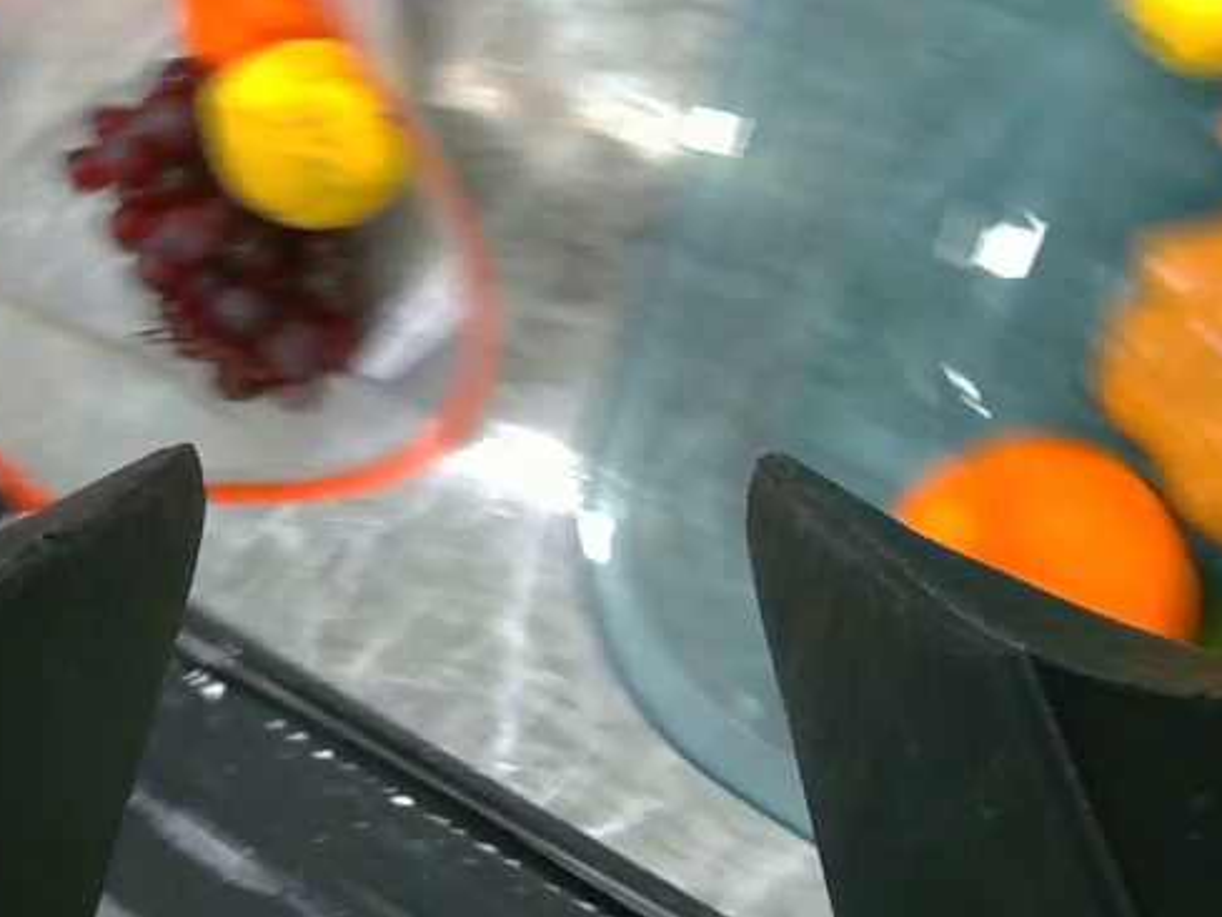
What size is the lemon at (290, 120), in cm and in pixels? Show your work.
Actual size ≈ 6.4 cm
Edge pixels: (253, 53), (349, 226)
Apparent size = √((349 - 253)² + (226 - 53)²) = 198 px
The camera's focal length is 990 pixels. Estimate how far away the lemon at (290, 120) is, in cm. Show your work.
Distance from the camera = focal length × actual size / apparent size = 990 × 6.4 / 198 = 32.0 cm
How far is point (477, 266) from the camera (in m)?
0.374
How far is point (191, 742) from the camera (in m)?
0.426
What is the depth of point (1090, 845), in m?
0.062
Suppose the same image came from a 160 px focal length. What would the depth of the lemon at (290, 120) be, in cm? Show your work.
Distance from the camera = focal length × actual size / apparent size = 160 × 6.4 / 198 = 5.2 cm
